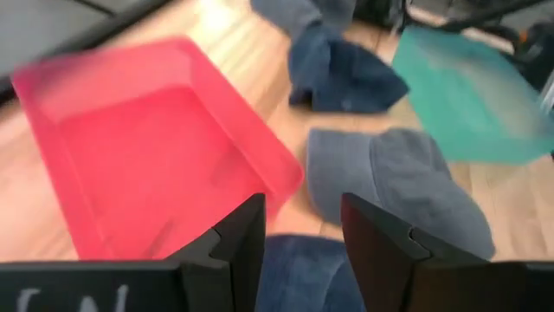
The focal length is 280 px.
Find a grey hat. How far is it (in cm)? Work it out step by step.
Location: (387, 167)
Opposite edges: (307, 161), (472, 200)
Apparent span = sqrt((472 - 307)**2 + (200 - 161)**2) = 170 px
Actual span ~ 18.3 cm
Depth = focal length * actual span / apparent span = 280 * 18.3 / 170 = 30.1 cm
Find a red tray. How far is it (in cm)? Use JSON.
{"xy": [162, 151], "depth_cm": 32.1}
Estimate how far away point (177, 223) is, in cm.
27.6
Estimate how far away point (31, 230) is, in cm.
24.7
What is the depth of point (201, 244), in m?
0.07
